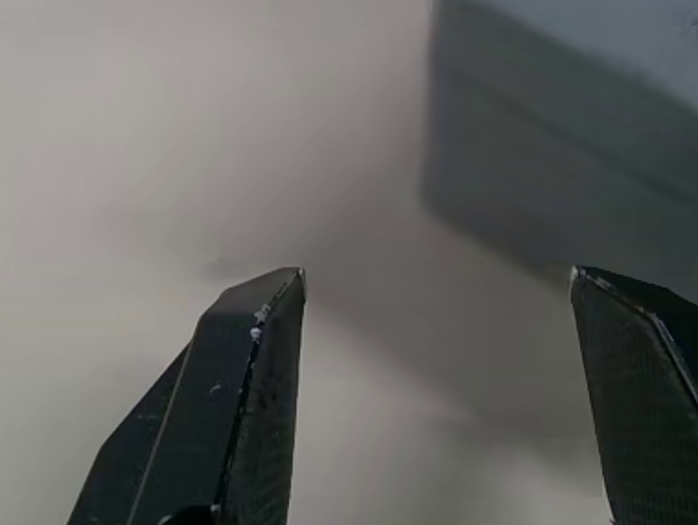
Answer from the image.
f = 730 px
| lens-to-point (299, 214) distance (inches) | 5.3 |
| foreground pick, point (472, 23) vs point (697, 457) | point (697, 457) |
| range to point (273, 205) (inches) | 5.4 |
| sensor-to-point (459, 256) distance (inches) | 5.1 |
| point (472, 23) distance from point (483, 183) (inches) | 1.2 |
